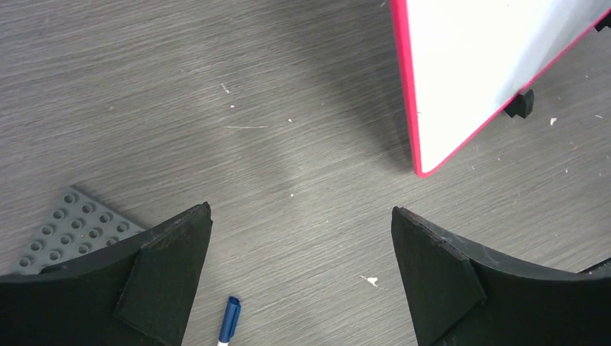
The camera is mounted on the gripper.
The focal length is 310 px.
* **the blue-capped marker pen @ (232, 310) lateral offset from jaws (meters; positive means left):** 0.067
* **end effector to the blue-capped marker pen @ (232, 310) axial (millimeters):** 9
